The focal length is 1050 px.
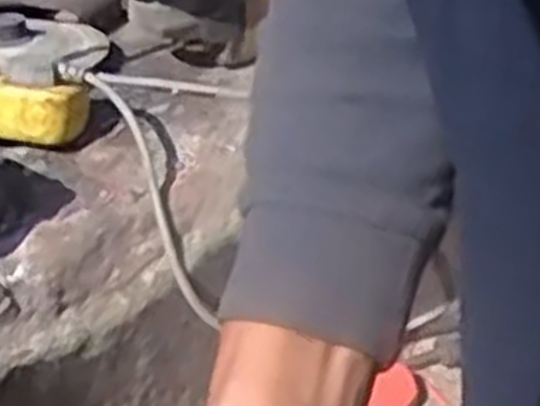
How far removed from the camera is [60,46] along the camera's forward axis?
763mm

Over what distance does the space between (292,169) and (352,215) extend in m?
0.027

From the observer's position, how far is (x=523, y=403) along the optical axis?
29.8 centimetres

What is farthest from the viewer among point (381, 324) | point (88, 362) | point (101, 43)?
point (101, 43)

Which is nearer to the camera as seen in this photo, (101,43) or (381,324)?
(381,324)

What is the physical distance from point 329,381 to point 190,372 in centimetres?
28.9

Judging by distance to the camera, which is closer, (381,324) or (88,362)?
(381,324)

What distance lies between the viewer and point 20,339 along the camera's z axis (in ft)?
1.868

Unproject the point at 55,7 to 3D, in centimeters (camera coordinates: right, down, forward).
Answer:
(-18.1, -16.6, 87.9)

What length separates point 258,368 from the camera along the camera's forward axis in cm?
36.5

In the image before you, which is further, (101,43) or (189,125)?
(101,43)

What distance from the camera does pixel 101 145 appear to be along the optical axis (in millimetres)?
668

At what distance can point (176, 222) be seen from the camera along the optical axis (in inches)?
24.71

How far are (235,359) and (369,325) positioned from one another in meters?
0.052

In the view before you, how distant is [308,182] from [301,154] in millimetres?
11

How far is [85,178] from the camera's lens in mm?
641

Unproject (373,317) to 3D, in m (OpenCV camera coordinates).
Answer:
(0.037, 0.041, 0.389)

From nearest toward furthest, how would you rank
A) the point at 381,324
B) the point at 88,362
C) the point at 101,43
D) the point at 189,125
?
the point at 381,324 < the point at 88,362 < the point at 189,125 < the point at 101,43

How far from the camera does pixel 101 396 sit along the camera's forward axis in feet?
2.009

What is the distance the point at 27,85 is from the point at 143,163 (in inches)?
3.51

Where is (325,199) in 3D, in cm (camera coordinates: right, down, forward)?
(1.9, -0.1, 38.6)

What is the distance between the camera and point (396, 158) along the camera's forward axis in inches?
15.41
